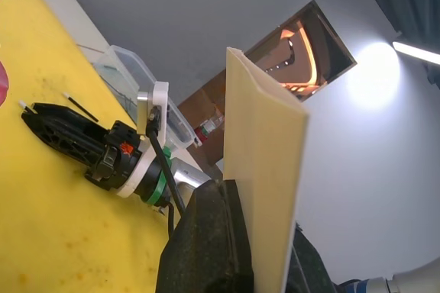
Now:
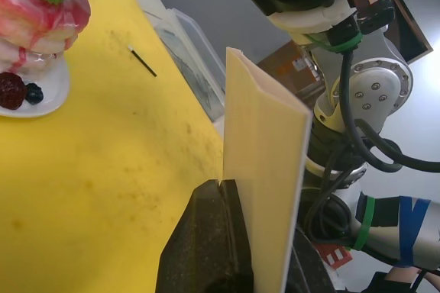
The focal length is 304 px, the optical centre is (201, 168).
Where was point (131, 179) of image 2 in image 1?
[74, 255]
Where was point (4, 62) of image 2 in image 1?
out of view
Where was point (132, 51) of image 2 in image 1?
[69, 98]
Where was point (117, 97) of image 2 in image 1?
[53, 157]
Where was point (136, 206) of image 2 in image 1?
[83, 287]
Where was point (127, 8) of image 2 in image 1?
[61, 47]
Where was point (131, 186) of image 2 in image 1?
[75, 264]
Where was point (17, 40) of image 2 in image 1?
out of view
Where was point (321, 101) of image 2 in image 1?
hidden
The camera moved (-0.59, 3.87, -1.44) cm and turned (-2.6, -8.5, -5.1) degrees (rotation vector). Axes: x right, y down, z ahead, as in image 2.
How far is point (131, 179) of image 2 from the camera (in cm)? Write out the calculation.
In image 1: (74, 255)
Lens distortion: small
With the camera's turn undone = (74, 255) rotated by (2.6, 8.5, 5.1) degrees = (119, 227)
Shift in y = 227 - 179 = 48 px
Pixels from centre = 227 - 168 = 59 px
Depth = (focal length * move down - pixels from centre * move ahead) / shift = (304 * 3.87 - 59 * (-1.44)) / 48 = (1176.48 - (-84.96)) / 48 = 1261.44 / 48 = 26.3 cm
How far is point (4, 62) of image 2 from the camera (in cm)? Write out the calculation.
In image 1: out of view, so can't triangulate
Depth ≈ 17.2 cm
